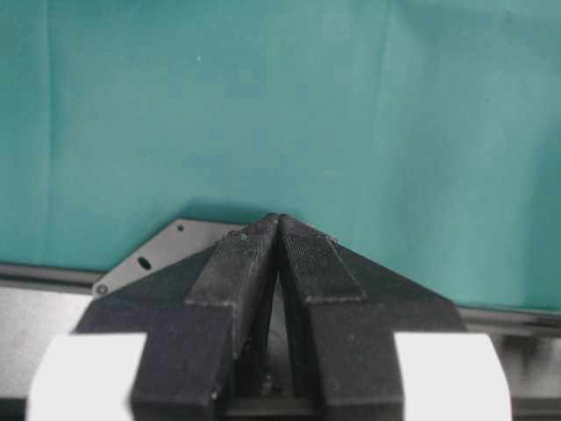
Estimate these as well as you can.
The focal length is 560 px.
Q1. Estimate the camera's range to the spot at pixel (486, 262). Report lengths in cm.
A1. 46.2

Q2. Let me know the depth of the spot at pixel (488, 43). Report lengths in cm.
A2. 42.3

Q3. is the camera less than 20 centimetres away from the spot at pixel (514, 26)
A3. Nope

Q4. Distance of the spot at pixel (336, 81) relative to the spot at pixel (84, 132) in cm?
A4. 19.3

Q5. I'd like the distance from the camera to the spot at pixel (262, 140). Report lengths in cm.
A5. 42.9

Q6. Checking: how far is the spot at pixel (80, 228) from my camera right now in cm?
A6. 43.5

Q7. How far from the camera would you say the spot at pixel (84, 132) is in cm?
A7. 41.9

